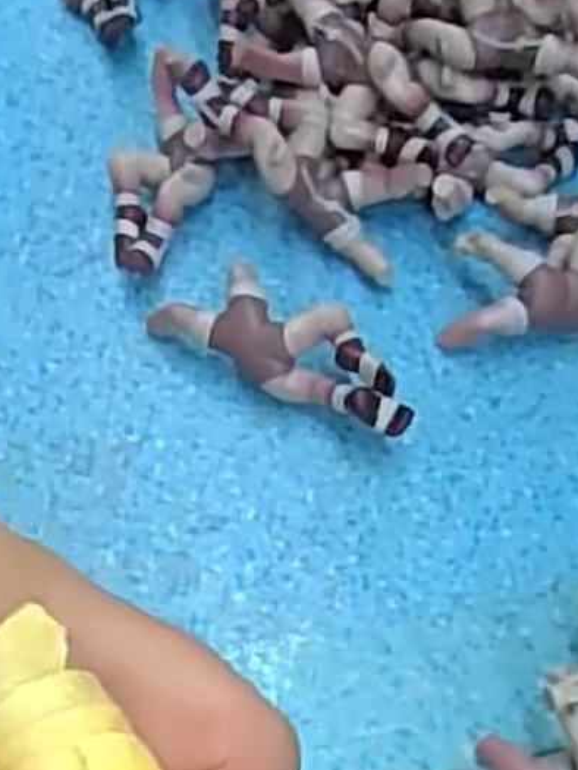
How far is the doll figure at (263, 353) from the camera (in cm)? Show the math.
Edge pixels: (157, 308), (414, 419)
Physical span ≈ 6.4 cm
Apparent span = √((414 − 157)² + (419 − 308)²) = 280 px
Focal length ≈ 1160 px
Depth = focal length × physical span ÷ apparent span = 1160 × 6.4 ÷ 280 = 26.5 cm
